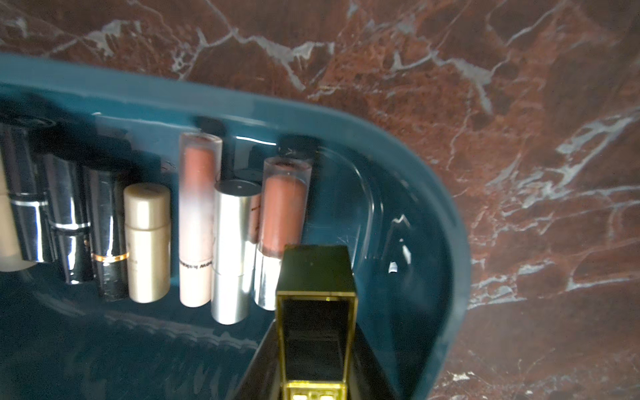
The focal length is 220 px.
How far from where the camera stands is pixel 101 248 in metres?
0.122

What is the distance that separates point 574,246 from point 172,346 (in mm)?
254

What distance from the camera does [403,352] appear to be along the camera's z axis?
0.086m

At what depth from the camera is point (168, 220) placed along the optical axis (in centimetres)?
12.3

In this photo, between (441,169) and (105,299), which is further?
(105,299)

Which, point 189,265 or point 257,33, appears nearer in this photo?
point 257,33

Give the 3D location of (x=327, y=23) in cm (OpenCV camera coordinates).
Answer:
(0.6, -7.2, 9.8)

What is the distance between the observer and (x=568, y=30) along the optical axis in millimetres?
93

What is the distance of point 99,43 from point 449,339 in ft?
0.598

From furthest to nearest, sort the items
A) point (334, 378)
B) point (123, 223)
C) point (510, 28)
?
point (123, 223) → point (510, 28) → point (334, 378)

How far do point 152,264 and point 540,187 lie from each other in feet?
0.691

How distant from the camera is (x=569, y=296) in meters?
0.136

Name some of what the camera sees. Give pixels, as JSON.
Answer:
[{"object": "square black-and-gold lipstick", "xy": [317, 312]}]

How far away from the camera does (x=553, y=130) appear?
106 millimetres

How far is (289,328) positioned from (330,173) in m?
0.071

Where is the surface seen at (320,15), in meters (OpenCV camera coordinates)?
(0.003, -0.075, 0.098)

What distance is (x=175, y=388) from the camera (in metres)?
0.139

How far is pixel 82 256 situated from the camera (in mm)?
125
